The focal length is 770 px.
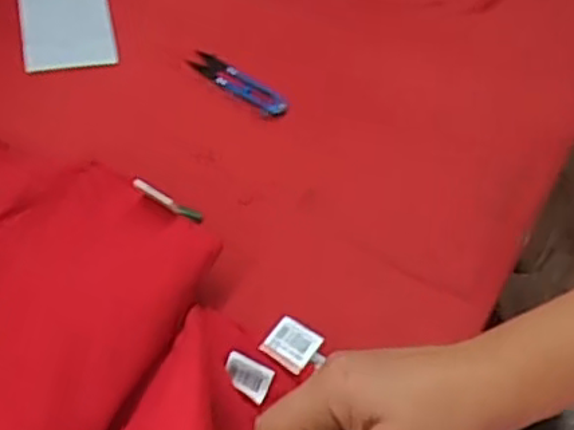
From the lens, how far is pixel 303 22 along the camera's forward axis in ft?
2.465

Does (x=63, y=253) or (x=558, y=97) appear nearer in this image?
(x=63, y=253)

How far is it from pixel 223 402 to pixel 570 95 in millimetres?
492

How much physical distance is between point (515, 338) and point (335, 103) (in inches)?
13.31

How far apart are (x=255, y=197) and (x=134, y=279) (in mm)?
151

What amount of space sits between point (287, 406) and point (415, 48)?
0.431 metres

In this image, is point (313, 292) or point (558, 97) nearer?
point (313, 292)

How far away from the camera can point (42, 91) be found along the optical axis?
65.2 centimetres

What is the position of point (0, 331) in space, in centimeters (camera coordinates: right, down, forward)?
(-17.9, 7.3, 48.3)

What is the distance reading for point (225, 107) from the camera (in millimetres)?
675

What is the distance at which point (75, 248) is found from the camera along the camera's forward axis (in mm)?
524

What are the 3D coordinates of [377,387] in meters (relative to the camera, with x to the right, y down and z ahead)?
(0.046, 0.088, 0.398)

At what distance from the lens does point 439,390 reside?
1.287 feet

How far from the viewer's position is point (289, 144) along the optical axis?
2.176ft

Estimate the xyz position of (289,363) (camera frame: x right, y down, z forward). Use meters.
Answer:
(0.001, 0.102, 0.536)

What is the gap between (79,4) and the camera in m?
0.723

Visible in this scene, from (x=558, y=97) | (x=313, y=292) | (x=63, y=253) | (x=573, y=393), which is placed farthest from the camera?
(x=558, y=97)

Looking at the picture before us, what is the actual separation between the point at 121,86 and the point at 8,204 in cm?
17.4

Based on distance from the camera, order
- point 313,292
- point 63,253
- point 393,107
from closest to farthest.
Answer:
point 63,253
point 313,292
point 393,107

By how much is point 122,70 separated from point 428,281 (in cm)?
32.1

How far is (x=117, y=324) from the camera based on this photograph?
495 millimetres

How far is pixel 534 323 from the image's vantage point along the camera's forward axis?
40.2cm

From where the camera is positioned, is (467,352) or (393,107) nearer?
(467,352)
